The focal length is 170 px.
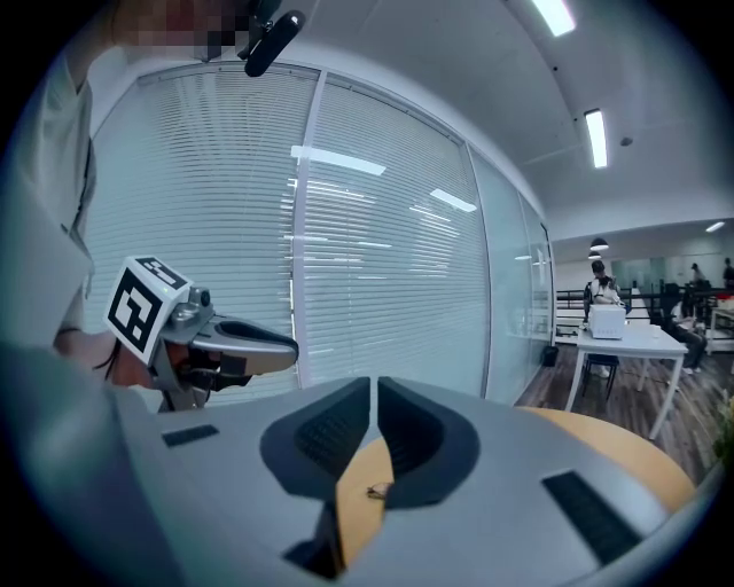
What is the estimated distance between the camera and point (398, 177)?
69.6 cm

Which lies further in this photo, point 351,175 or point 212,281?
point 351,175

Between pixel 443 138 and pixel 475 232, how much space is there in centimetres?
71.3

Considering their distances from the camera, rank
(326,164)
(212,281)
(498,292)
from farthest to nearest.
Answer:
(498,292) > (326,164) > (212,281)

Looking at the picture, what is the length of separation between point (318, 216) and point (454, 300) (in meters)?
0.736

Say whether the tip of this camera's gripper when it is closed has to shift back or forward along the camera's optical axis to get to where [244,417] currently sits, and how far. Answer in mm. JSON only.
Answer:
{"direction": "back", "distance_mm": 57}

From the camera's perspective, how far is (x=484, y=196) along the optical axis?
104.4 centimetres

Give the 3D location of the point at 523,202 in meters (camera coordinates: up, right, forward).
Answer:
(1.160, 1.925, 1.631)

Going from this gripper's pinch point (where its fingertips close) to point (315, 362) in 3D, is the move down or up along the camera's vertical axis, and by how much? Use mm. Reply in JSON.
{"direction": "down", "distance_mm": 168}

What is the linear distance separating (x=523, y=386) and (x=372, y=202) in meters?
2.537

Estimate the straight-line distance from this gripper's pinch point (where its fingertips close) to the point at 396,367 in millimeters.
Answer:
614

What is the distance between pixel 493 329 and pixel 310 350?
1.138 m

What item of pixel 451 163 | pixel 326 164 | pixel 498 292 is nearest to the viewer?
pixel 326 164

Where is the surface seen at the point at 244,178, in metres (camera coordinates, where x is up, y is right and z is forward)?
(0.369, -0.405, 0.420)

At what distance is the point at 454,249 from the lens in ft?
2.801

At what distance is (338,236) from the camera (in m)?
0.563

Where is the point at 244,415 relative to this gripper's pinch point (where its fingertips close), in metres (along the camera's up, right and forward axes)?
(0.005, -0.043, -0.056)

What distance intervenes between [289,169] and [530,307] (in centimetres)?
235.3

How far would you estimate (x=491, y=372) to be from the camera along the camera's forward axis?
3.376 feet

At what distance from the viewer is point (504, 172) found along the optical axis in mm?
1351

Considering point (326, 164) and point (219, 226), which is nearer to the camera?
point (219, 226)

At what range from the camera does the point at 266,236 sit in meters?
0.463

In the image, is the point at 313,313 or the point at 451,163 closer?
the point at 313,313

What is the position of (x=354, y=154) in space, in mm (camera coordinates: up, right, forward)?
(571, -69, 597)

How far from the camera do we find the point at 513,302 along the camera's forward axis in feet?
4.004

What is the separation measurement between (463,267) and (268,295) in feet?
3.038

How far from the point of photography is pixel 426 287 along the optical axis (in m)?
0.744
